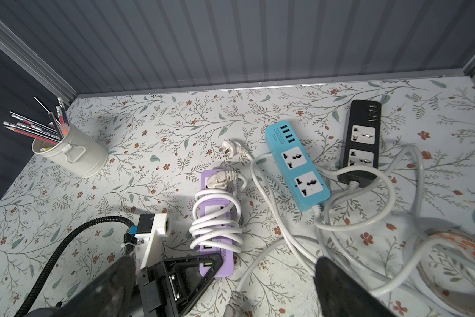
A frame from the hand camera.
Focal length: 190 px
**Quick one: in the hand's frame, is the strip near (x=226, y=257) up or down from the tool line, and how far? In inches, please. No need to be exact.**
5 inches down

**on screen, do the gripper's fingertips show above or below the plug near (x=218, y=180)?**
below

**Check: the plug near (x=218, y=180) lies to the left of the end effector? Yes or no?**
yes

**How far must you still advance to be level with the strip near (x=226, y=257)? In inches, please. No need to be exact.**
4 inches

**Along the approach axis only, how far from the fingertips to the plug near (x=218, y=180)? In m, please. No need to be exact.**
0.20 metres

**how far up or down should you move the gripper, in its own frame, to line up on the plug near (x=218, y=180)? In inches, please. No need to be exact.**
3 inches down

